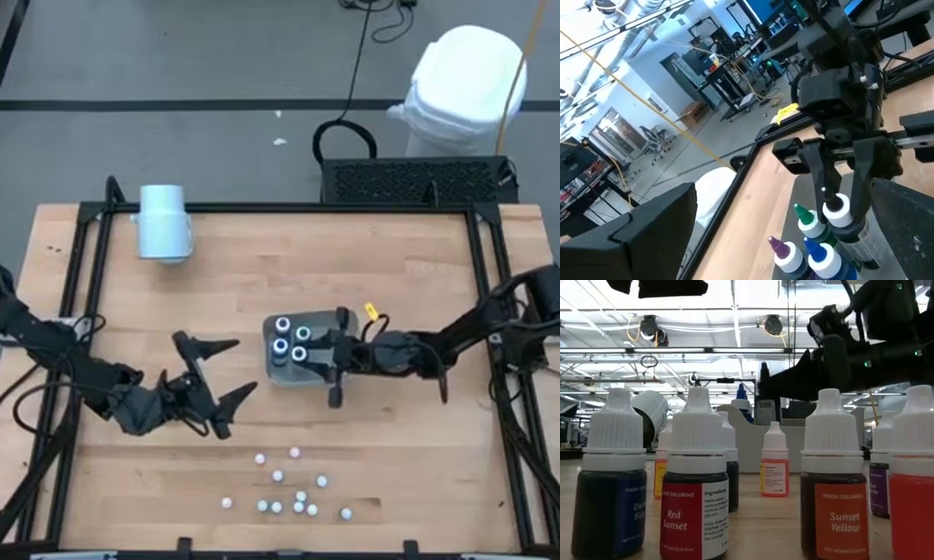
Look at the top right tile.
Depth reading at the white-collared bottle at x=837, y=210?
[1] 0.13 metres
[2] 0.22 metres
2

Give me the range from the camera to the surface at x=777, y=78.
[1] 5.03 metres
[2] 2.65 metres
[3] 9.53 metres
1

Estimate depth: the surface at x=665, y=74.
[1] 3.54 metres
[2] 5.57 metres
2

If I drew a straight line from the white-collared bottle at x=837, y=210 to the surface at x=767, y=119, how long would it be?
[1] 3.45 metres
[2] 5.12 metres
1

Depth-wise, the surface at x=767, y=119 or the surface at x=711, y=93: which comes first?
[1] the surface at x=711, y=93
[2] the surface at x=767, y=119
2

